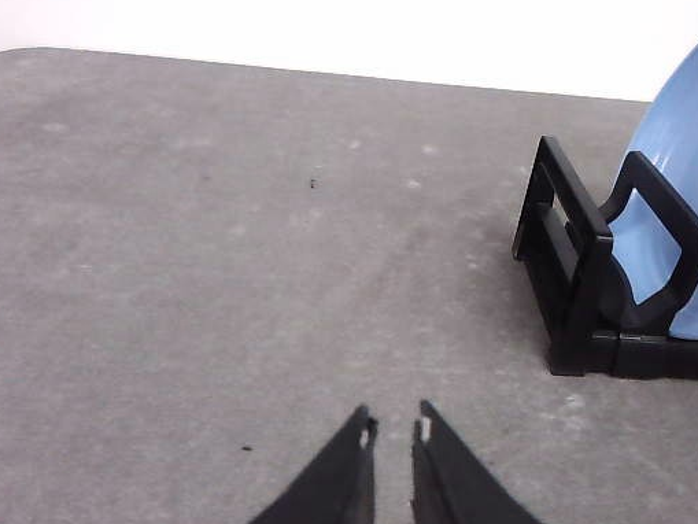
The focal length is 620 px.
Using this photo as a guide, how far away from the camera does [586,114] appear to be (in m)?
0.65

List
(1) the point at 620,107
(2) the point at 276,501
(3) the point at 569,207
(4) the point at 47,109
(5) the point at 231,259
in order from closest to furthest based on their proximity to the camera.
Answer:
(2) the point at 276,501 < (3) the point at 569,207 < (5) the point at 231,259 < (4) the point at 47,109 < (1) the point at 620,107

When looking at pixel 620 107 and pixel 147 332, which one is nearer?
pixel 147 332

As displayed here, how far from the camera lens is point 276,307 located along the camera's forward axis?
13.31 inches

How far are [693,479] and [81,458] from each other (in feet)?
0.82

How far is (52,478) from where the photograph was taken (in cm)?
24.2

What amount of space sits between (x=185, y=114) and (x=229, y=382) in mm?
350

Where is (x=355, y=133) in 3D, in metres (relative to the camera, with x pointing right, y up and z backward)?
(0.006, 0.115, -0.564)

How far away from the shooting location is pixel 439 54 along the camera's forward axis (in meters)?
0.69

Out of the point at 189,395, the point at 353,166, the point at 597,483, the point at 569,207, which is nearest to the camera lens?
the point at 597,483

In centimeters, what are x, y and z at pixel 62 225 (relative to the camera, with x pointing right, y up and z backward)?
(-17.4, 2.2, -39.8)

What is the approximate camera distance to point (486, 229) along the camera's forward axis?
1.399 ft

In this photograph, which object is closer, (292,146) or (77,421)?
(77,421)

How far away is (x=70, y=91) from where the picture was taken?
60.1 cm

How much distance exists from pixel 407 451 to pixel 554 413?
0.07m

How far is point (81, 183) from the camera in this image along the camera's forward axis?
1.468 ft

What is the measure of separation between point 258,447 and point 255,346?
0.06 m

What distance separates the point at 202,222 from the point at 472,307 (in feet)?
0.60

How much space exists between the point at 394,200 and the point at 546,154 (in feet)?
0.43

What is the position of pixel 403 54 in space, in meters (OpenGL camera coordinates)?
(0.061, 0.230, -0.693)

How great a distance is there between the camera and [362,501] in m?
0.10

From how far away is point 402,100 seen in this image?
65.1 cm
